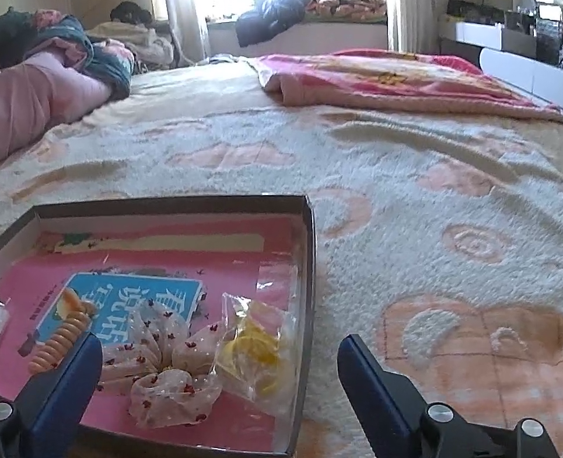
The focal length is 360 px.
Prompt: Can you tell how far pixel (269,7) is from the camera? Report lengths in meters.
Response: 2.353 meters

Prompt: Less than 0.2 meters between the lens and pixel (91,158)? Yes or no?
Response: No

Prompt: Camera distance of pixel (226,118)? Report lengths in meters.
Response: 0.638 meters

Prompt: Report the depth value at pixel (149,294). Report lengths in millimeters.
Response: 256 millimeters

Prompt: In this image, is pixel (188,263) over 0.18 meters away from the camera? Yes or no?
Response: Yes

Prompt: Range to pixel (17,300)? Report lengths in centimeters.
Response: 24.8 centimeters

